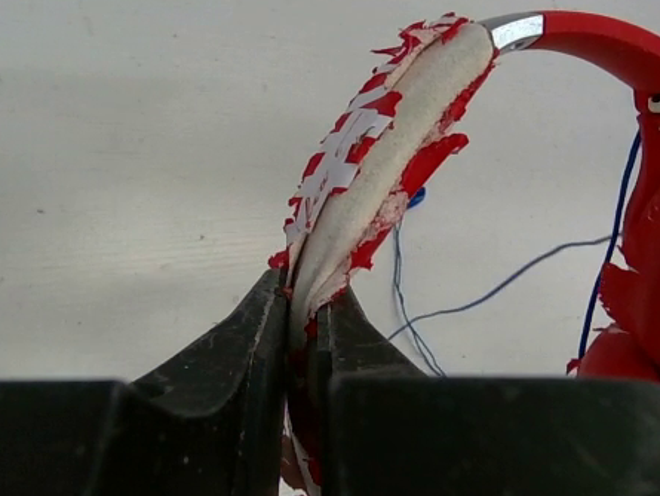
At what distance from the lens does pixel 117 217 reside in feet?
1.144

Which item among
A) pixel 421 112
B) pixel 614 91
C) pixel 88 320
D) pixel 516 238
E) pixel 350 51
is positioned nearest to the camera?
pixel 421 112

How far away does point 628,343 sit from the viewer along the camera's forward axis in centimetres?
17.8

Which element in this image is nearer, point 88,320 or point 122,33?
point 88,320

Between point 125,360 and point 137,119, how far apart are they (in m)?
0.148

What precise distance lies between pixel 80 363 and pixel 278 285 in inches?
9.50

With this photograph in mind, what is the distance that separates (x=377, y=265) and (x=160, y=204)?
6.29 inches

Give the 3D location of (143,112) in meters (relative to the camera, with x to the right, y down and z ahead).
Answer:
(-0.119, -0.086, 0.366)

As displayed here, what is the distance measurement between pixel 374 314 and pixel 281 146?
0.136m

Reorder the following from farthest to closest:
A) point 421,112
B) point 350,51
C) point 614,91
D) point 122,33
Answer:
point 614,91, point 350,51, point 122,33, point 421,112

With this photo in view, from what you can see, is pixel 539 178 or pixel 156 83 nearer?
pixel 156 83

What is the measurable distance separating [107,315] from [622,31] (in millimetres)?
297

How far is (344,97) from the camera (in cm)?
43.9

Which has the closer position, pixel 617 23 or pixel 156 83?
pixel 617 23

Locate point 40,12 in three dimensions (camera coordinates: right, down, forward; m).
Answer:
(-0.177, -0.144, 0.346)

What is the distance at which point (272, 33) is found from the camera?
41.9cm

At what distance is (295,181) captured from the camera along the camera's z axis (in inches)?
16.06

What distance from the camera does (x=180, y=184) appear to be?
1.213ft

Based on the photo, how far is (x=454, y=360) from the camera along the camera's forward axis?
44.5cm

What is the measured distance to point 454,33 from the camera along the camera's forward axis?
12.5 centimetres

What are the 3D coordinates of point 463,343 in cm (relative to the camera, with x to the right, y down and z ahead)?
(10.3, 7.3, 45.2)

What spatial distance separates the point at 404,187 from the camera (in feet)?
0.399

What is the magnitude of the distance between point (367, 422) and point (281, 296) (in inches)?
3.57
